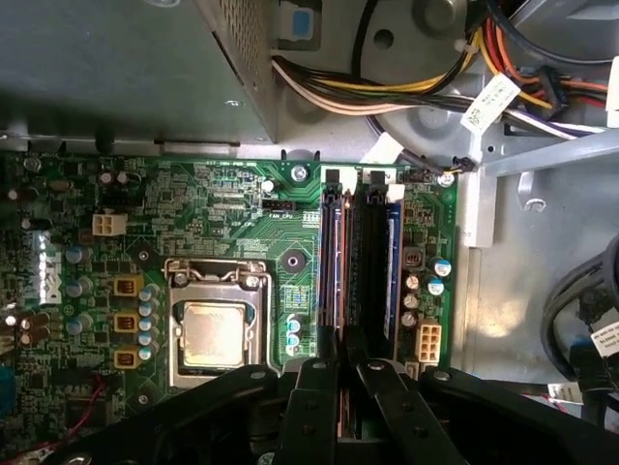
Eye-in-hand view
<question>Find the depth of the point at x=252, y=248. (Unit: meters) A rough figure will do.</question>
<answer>Approximately 0.19 m</answer>
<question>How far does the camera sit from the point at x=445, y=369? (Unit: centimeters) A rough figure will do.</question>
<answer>Approximately 12 cm</answer>
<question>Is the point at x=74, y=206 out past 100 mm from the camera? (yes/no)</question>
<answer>Yes</answer>
